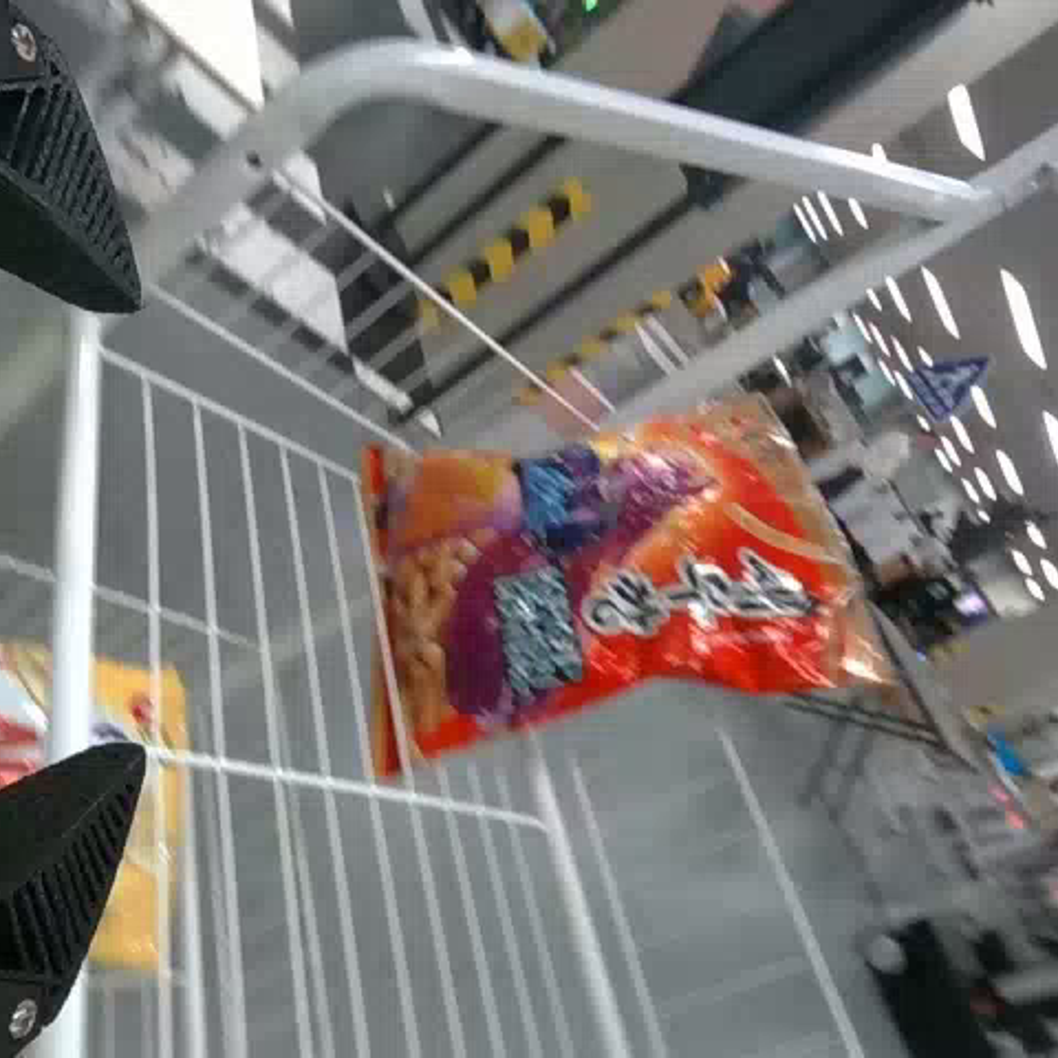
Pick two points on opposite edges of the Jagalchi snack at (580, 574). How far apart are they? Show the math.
True span ~ 20.5 cm
Edge pixels: (384, 611), (837, 526)
Span in pixels = sqrt((837 - 384)**2 + (611 - 526)**2) = 461 px
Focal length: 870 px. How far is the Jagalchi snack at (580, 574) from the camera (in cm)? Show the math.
Depth = focal length * true span / span in pixels = 870 * 20.5 / 461 = 38.7 cm
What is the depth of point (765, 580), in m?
0.358
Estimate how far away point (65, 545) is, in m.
0.276
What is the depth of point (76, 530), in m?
0.280
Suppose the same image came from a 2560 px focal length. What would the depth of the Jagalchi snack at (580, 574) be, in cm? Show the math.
Depth = focal length * true span / span in pixels = 2560 * 20.5 / 461 = 113.8 cm
